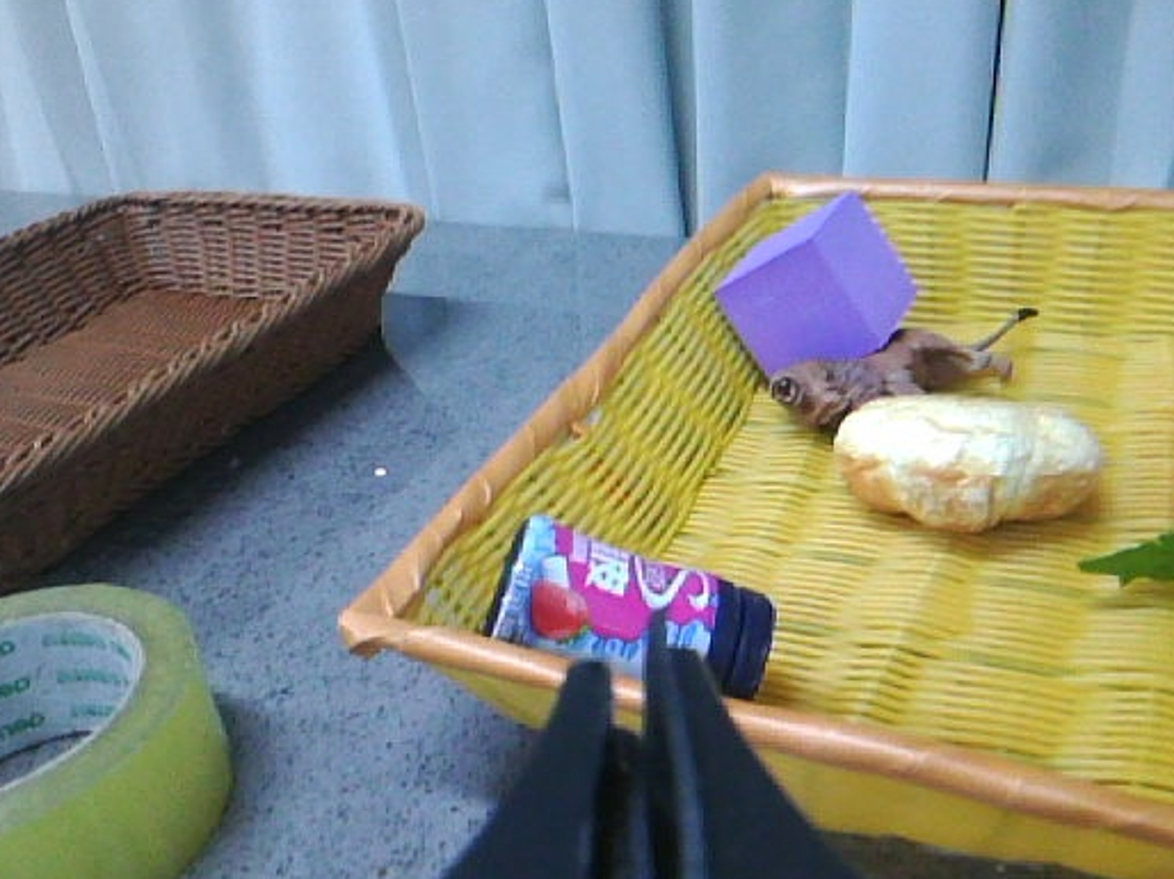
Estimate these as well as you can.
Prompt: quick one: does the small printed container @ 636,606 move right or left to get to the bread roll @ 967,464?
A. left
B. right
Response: B

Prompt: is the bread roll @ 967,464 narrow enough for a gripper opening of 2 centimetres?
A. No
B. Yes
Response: A

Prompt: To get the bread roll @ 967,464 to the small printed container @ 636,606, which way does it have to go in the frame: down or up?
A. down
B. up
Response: A

